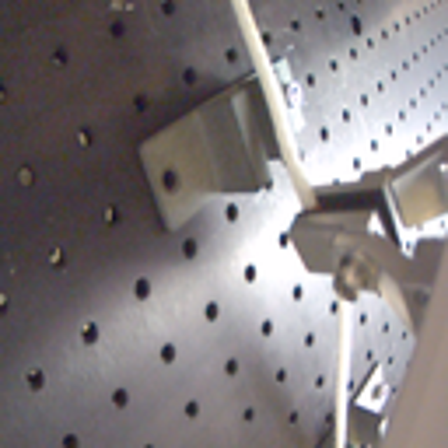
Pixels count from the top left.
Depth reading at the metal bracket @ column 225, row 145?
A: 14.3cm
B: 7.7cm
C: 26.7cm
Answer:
A
